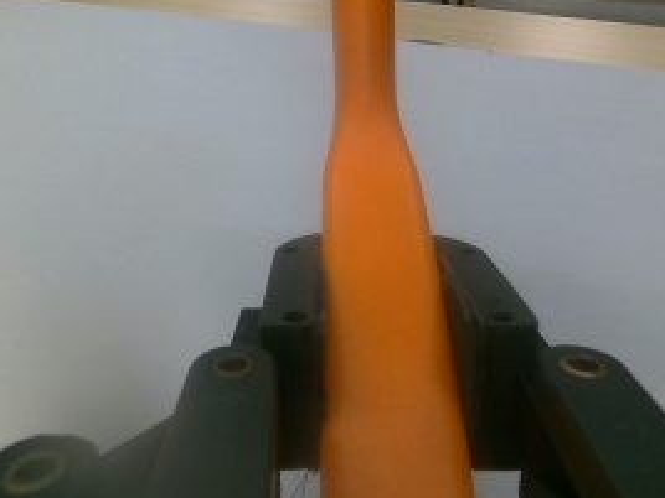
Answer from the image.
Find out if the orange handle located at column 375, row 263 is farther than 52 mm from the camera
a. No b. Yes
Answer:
b
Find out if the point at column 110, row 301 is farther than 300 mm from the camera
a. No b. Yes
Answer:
a
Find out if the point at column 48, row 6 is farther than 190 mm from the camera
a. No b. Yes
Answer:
b
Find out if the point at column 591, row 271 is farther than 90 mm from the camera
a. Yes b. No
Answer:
a
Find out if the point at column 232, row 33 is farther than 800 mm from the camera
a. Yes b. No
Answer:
b
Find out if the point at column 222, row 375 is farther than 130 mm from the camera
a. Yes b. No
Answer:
b
